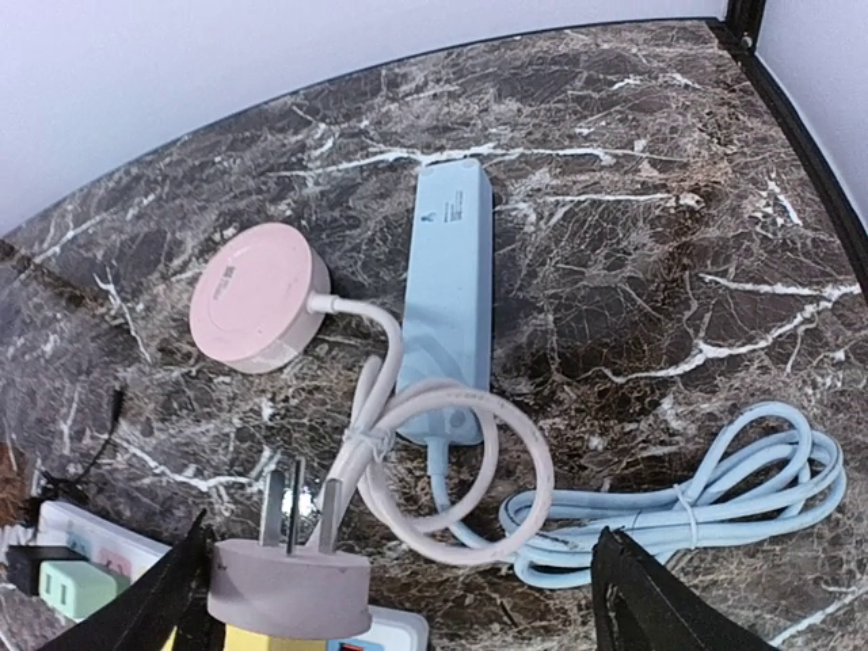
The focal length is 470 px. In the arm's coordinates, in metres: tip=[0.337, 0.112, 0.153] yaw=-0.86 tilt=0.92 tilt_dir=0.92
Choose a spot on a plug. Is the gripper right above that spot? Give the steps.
Plug: at (300, 593)
Spot straight below the gripper: (481, 549)
Offset right in the image ≈ -0.017 m
Offset up in the image ≈ -0.005 m
Image right, in the arm's axes = (cos(yaw), sin(yaw)) = (cos(-0.86), sin(-0.86)) = (0.652, -0.758)
Image up, in the arm's axes = (-sin(yaw), cos(yaw)) = (0.758, 0.652)
Move = offset right × image right + offset up × image up = -0.017 × (0.652, -0.758) + (-0.005) × (0.758, 0.652) = (-0.015, 0.010) m
New position = tip + move = (0.337, 0.112) + (-0.015, 0.010) = (0.322, 0.122) m
Length of the move = √((-0.015)² + 0.010²) = 0.018 m
Lined up (within 0.02 m)? 0.018 < 0.02, so yes
